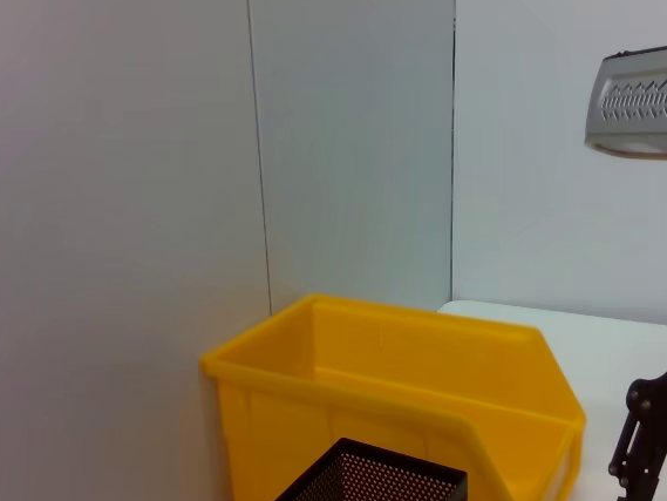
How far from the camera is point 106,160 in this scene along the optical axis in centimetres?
37.7

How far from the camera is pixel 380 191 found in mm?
685

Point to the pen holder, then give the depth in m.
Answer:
[366,499], 0.378 m

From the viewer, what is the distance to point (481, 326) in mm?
501

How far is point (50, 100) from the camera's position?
13.54 inches

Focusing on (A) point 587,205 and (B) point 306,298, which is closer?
(B) point 306,298

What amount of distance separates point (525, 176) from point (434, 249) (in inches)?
5.31

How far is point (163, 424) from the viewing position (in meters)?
0.436

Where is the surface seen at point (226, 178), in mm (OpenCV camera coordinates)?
(-70, -47, 468)

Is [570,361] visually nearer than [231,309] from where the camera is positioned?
No

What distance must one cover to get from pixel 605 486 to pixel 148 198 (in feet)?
1.221

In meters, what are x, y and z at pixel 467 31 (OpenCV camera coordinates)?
(0.151, -0.248, 0.814)

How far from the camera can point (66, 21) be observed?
1.138ft

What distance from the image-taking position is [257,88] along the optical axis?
49.0cm

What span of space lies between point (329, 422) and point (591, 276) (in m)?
0.515

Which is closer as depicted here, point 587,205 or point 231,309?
point 231,309

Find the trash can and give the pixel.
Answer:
[383, 388]

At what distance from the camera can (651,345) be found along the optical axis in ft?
2.415

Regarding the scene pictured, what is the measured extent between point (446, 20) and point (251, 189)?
40.9 cm
